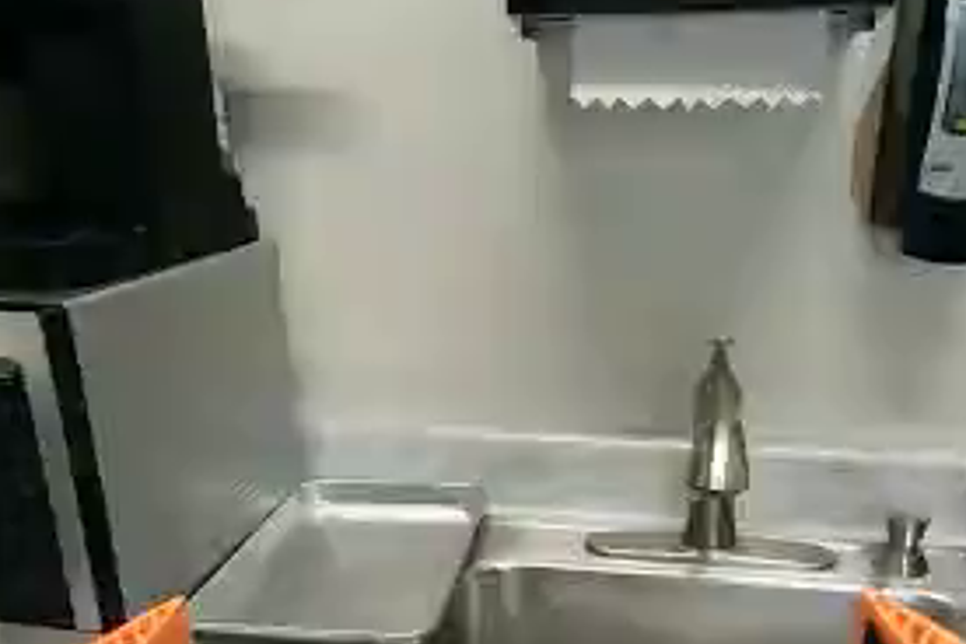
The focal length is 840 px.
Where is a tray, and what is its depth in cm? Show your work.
Location: (355, 565)
Edge pixels: (231, 559), (458, 571)
Apparent span = √((458 - 231)² + (571 - 559)²) = 227 px
Actual span ≈ 22.8 cm
Distance = focal length · actual span / apparent span = 840 · 22.8 / 227 = 84.4 cm
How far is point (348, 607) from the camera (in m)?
0.779
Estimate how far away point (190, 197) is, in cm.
75.2
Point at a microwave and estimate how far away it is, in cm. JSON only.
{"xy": [82, 446], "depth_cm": 60.1}
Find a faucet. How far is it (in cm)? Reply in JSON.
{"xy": [719, 428], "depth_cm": 66.9}
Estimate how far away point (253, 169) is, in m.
0.926
